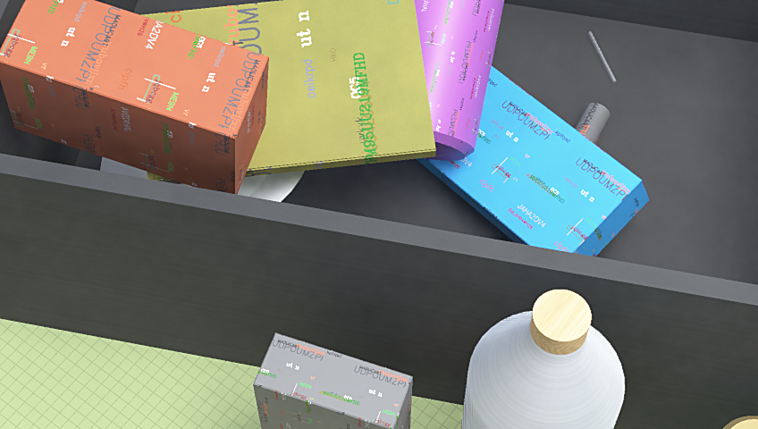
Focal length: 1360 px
From the camera, how far is the spot at 334,40? Report lengths in inches. Answer: 38.8
Measure the straight-line distance from the spot at 624,15 to the box at pixel 136,90. Report lengths in inches. Answer: 19.9
How far are the spot at 231,216 and the spot at 271,98 from each other? Report lengths in inches. Answer: 5.9
In this photo, does the spot at 271,98 lie less than 90 inches from the point the shot was taken from? Yes or no? Answer: Yes
Could you check which is nearer to the camera, the spot at 692,358 or the spot at 628,197? Answer: spot at 692,358
Is the distance from the camera to the spot at 624,15 greater than the distance to the box at pixel 136,90? Yes or no? Answer: Yes
Estimate the camera's range to the spot at 756,366. Report lengths in inches. Answer: 34.2
